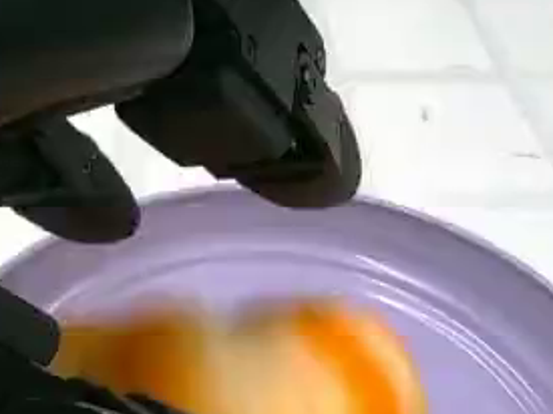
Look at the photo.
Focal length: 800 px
<question>Quick sanity check: the point at <507, 75> more than 20 centimetres out from the camera? True or false?</question>
<answer>True.</answer>
<question>Can you tell how far the point at <445, 286> is from the camera? In centimeters, please.</question>
<answer>Depth: 24.6 centimetres.</answer>
<question>Give me the range from the camera to the point at <381, 278>. In centimeters, please.</question>
<answer>That's 25.3 centimetres.</answer>
